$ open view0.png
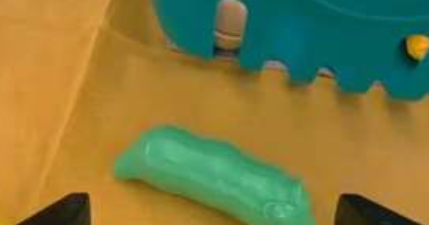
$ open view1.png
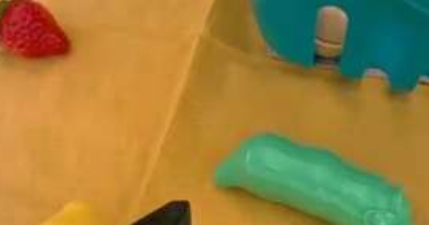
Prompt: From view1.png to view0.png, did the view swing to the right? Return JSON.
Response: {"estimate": "yes"}

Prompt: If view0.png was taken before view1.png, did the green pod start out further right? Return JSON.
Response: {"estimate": "no"}

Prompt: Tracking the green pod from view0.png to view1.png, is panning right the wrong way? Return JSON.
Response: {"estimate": "no"}

